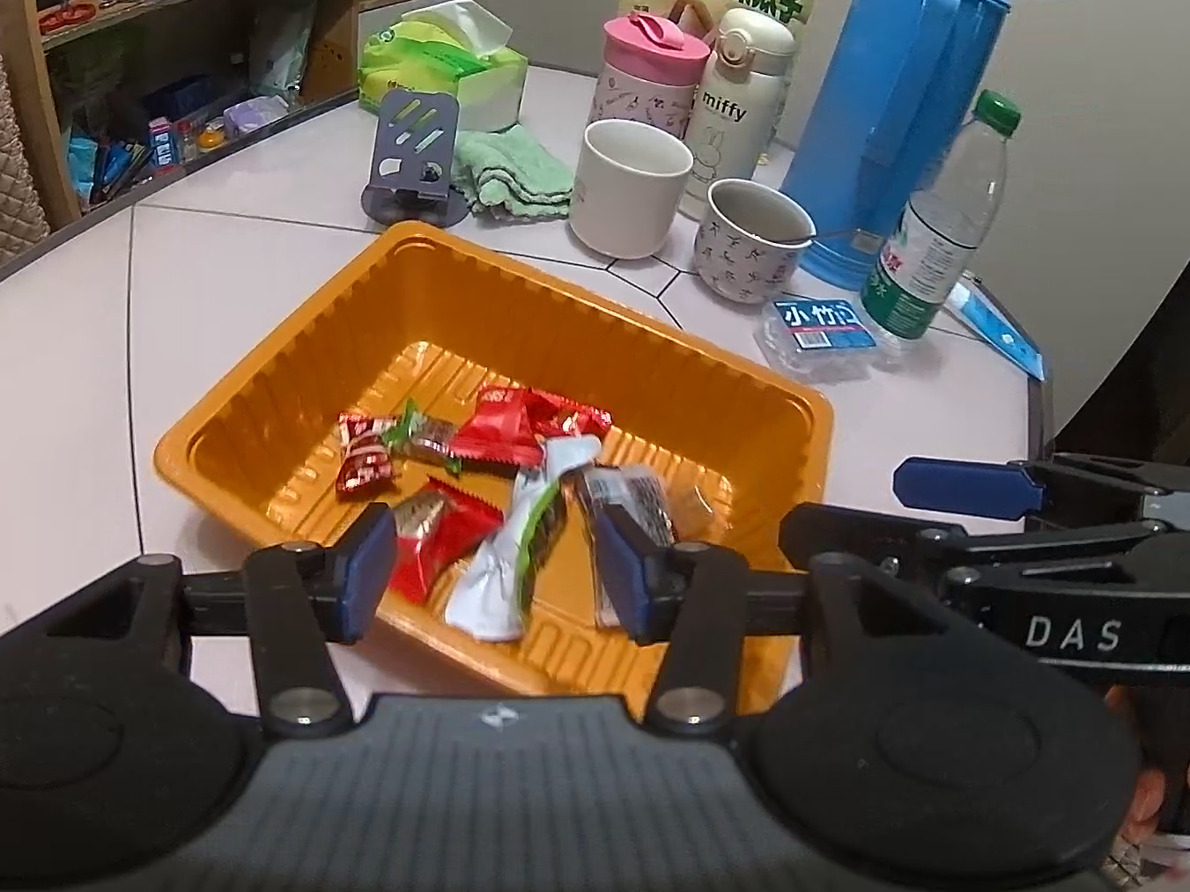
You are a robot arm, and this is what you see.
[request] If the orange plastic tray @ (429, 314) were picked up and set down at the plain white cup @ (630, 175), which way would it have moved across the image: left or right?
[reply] Right.
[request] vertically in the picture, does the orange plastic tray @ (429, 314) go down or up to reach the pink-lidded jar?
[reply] Up.
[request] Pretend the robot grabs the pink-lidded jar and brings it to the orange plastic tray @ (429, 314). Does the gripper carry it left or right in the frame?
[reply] Left.
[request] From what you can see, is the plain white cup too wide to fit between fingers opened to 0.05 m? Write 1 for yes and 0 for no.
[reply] 1
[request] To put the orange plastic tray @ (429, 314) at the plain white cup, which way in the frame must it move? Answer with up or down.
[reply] Up.
